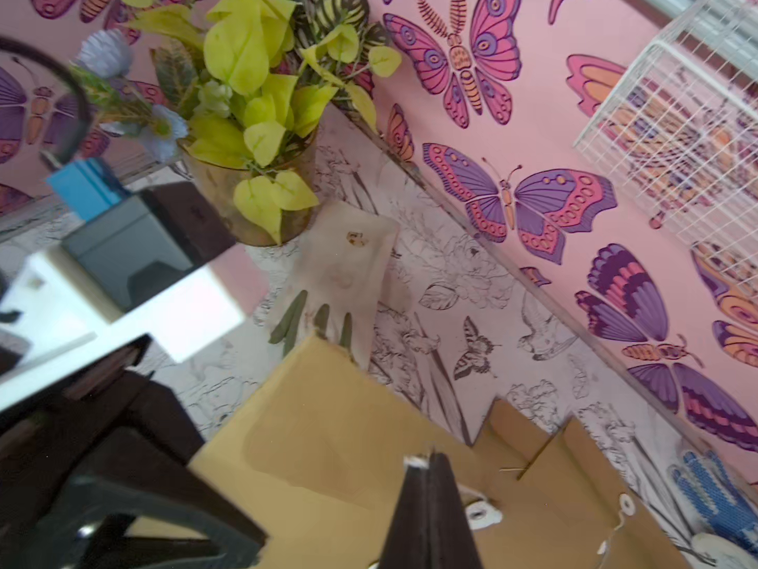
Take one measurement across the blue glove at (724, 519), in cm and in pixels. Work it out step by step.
Physical size ≈ 6.7 cm
Endpoints: (712, 529), (747, 502)
Size in pixels = √((747 − 712)² + (529 − 502)²) = 44 px
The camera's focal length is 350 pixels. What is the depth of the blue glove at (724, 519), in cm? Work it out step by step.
Distance = focal length × physical size / size in pixels = 350 × 6.7 / 44 = 53.3 cm
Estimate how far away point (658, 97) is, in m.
0.375
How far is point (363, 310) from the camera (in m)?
0.498
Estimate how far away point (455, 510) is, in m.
0.073
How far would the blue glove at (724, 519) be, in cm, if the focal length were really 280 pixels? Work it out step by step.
Distance = focal length × physical size / size in pixels = 280 × 6.7 / 44 = 42.6 cm
